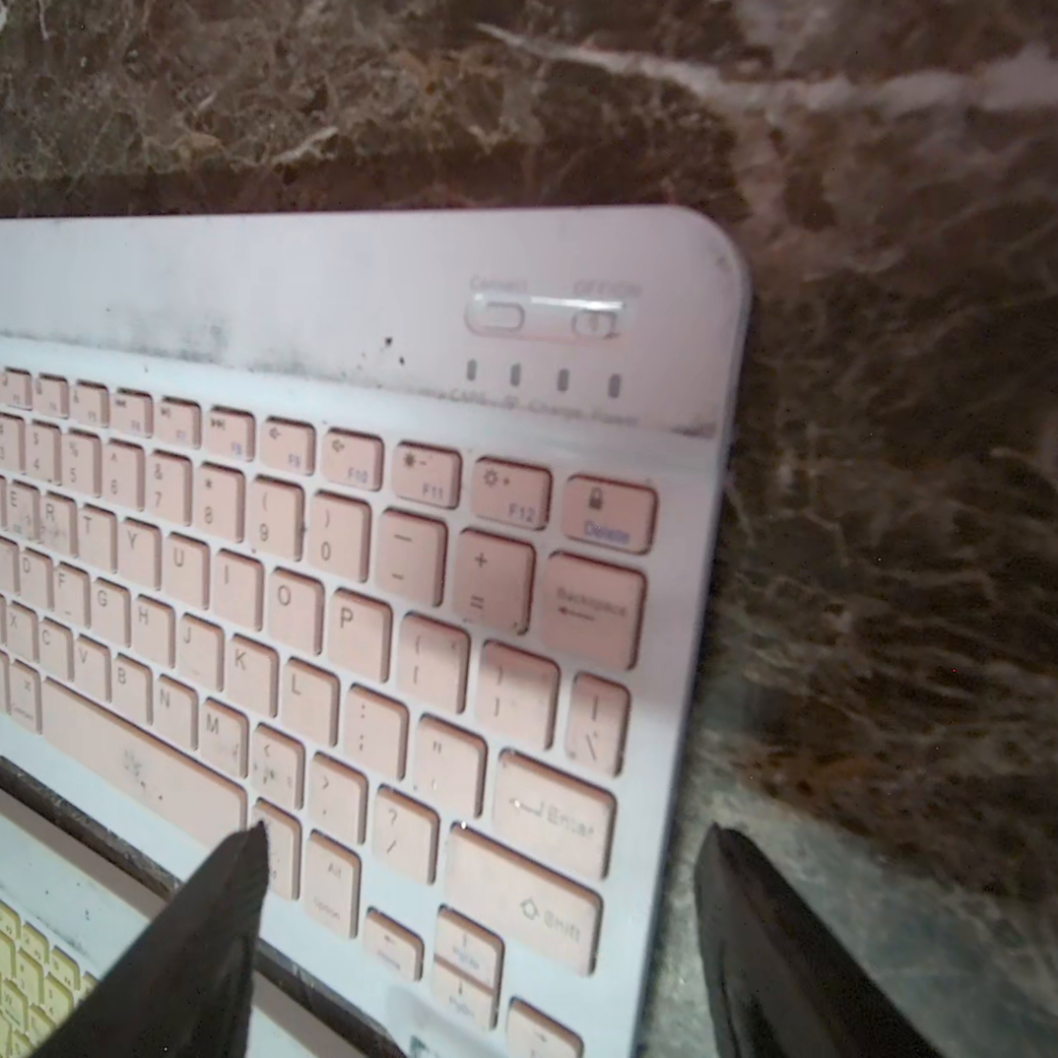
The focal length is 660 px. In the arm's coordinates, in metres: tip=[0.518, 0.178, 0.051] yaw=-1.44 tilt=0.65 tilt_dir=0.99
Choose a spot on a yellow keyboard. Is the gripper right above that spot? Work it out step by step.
Yellow keyboard: at (22, 986)
Spot straight below the gripper: (544, 792)
Error right in the picture ≈ -0.204 m
Error up in the picture ≈ -0.123 m
Picture right, in the arm's axes = (cos(yaw), sin(yaw)) = (cos(-1.44), sin(-1.44)) = (0.130, -0.991)
Picture up, in the arm's axes = (-sin(yaw), cos(yaw)) = (0.991, 0.130)
Move = error right × picture right + error up × picture up = -0.204 × (0.130, -0.991) + (-0.123) × (0.991, 0.130) = (-0.148, 0.186) m
New position = tip + move = (0.518, 0.178) + (-0.148, 0.186) = (0.370, 0.364) m
Length of the move = √((-0.148)² + 0.186²) = 0.238 m
Lined up (within 0.02 m)? 0.238 ≥ 0.02, so no
